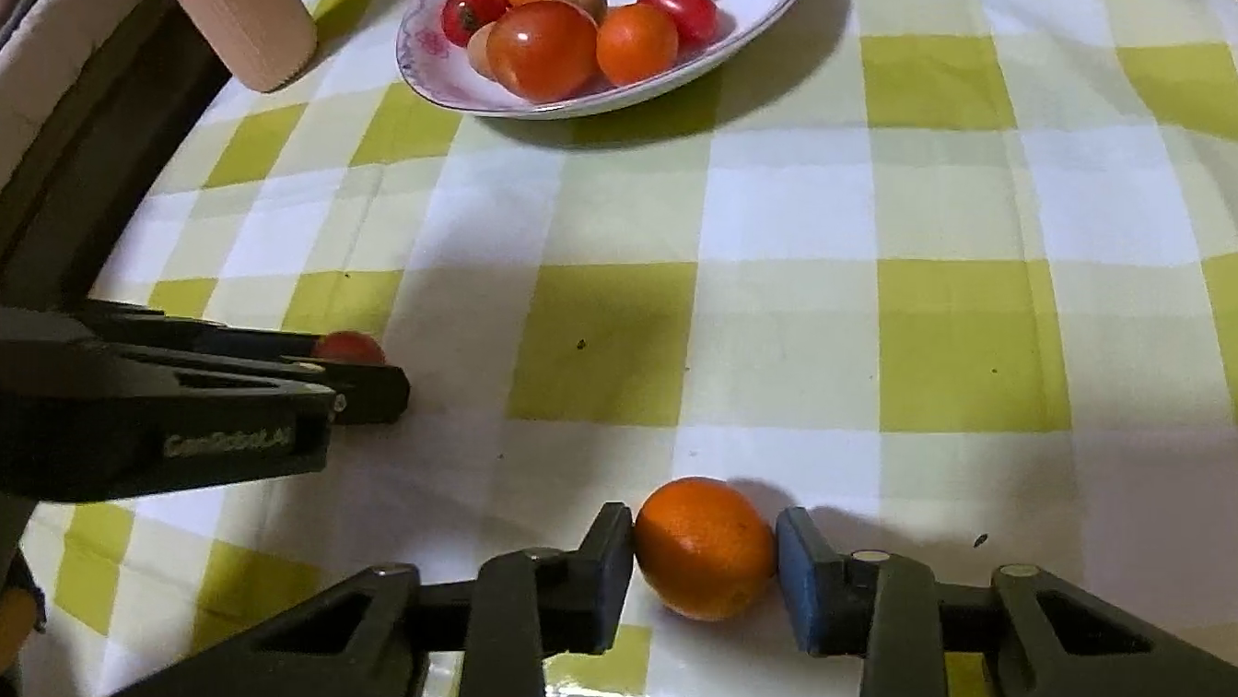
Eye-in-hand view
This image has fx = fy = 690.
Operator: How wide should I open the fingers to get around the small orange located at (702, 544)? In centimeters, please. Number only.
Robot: 2.7
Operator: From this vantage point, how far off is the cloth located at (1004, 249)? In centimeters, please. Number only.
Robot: 20.2
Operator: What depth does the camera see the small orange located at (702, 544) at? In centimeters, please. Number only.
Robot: 13.5
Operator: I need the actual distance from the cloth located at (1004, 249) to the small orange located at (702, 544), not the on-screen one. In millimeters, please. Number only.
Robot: 138
